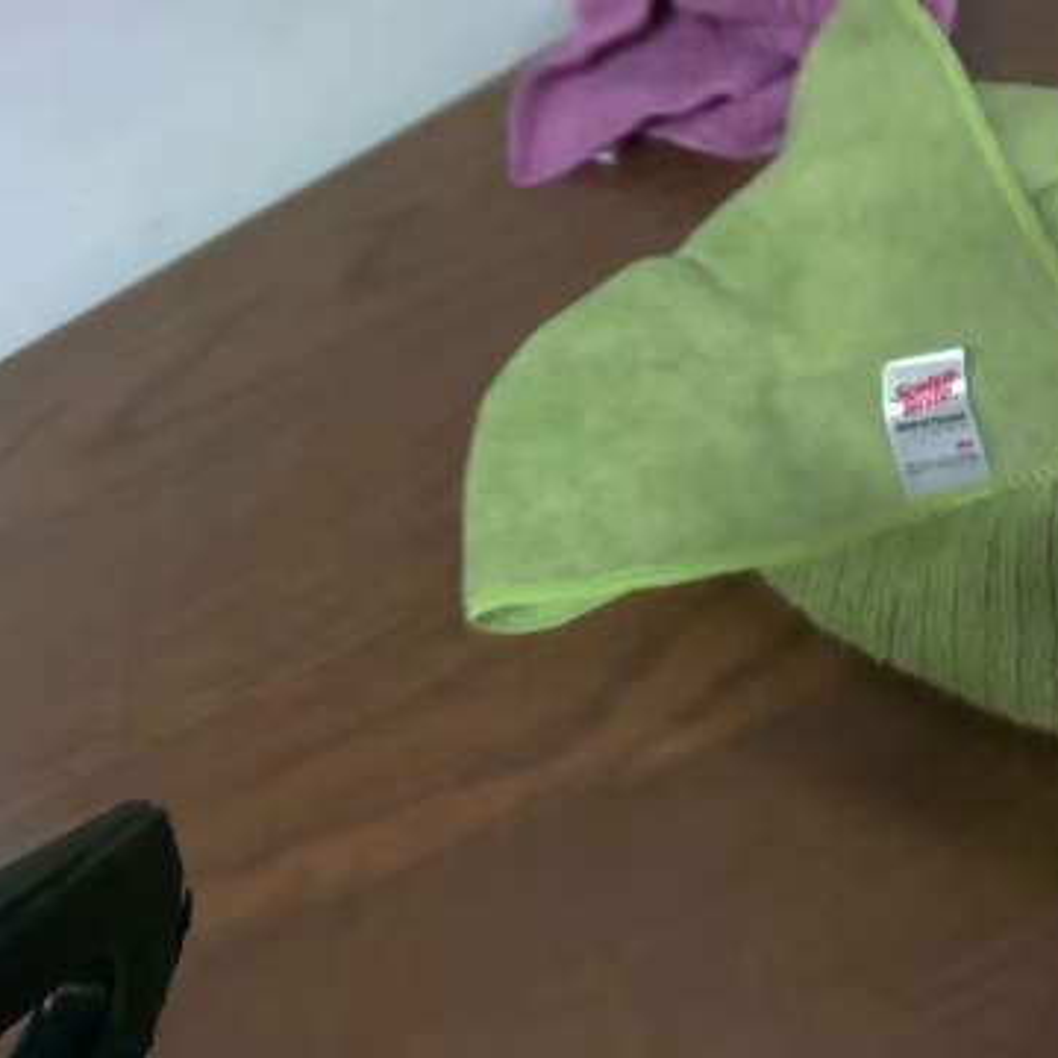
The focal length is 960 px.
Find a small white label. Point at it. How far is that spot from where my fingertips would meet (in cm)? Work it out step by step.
Where the fingertips would meet: at (621, 875), depth ~ 9.5 cm
Small white label: at (936, 436), depth ~ 23.7 cm
Forward = object depth - fingertip depth = 23.7 - 9.5 = 14.2 cm
Right of the fingertips ~ 7.8 cm
Down from the fingertips ~ -5.7 cm
Distance = sqrt(forward**2 + right**2 + down**2) = sqrt(14.2**2 + 7.8**2 + (-5.7)**2) = 17.2 cm
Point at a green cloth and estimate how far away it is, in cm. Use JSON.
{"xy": [988, 218], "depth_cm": 26.8}
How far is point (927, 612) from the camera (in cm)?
23.4
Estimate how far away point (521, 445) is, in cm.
28.1
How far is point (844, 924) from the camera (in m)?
0.215
